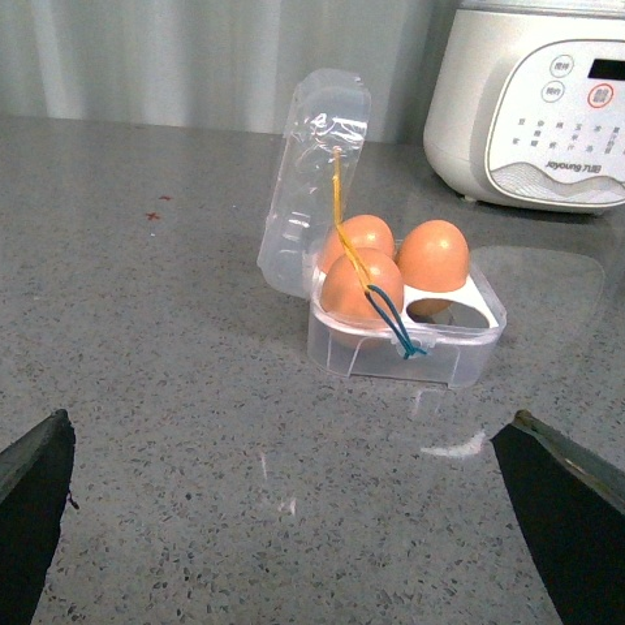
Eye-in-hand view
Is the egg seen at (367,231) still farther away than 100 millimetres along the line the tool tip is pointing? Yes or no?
yes
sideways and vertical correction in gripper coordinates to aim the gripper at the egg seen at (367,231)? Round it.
right by 6 centimetres, down by 3 centimetres
